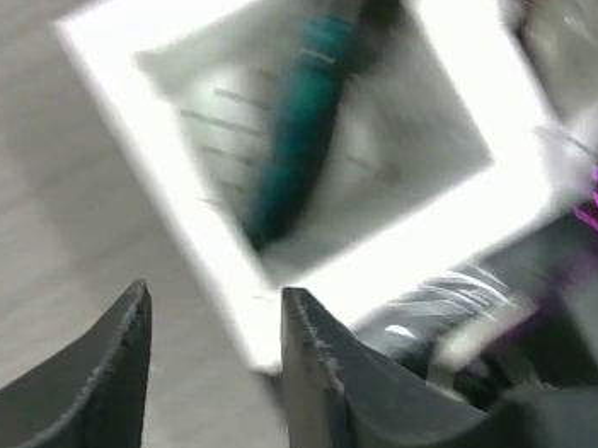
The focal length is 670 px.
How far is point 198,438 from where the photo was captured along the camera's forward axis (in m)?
0.306

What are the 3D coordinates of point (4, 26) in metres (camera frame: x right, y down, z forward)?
(-0.132, -0.089, 0.287)

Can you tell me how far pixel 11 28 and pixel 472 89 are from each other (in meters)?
0.209

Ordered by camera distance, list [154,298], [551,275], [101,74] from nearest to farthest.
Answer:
[101,74]
[551,275]
[154,298]

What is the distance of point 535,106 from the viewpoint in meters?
0.188

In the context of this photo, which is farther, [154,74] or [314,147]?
[314,147]

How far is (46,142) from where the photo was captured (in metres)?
0.291

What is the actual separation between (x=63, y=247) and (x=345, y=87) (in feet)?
0.514

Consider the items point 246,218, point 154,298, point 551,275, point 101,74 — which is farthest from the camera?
point 154,298

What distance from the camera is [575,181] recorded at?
0.626ft

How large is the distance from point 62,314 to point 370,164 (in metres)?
0.152

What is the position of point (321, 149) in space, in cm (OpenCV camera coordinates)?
(0.7, -2.5, 22.9)

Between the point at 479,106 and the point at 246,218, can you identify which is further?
the point at 246,218

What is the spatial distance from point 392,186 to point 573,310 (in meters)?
0.108

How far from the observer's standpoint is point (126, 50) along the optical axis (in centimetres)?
17.0

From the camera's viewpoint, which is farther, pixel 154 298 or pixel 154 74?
pixel 154 298

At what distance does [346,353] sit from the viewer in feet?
0.347

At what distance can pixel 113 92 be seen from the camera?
17.0cm

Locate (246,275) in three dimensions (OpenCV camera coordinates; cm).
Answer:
(-1.4, 1.4, 17.8)

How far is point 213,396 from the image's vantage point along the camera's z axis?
30.6 cm

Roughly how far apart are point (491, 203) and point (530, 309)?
3.3 centimetres

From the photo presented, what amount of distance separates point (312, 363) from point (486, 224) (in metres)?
0.097

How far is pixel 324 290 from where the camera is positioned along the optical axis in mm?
183
